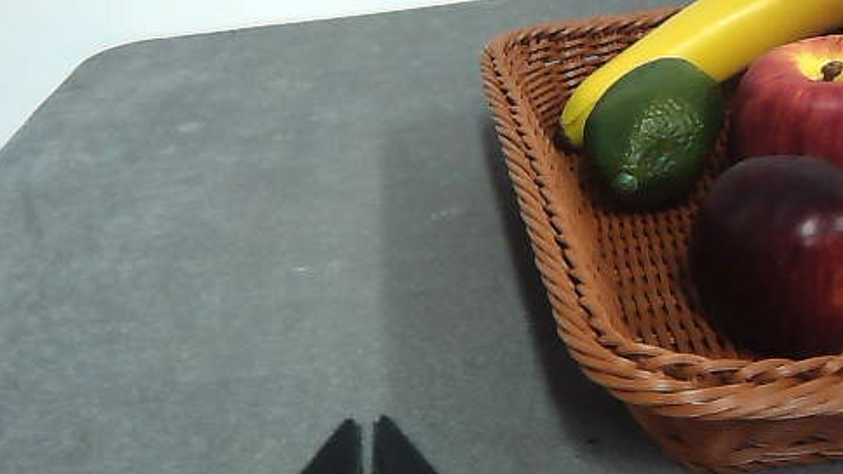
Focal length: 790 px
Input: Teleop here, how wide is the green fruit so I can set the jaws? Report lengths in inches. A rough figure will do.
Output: 2 inches
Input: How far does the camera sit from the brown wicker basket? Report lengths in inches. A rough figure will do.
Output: 8 inches
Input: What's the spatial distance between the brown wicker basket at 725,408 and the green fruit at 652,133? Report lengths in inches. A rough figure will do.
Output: 6 inches
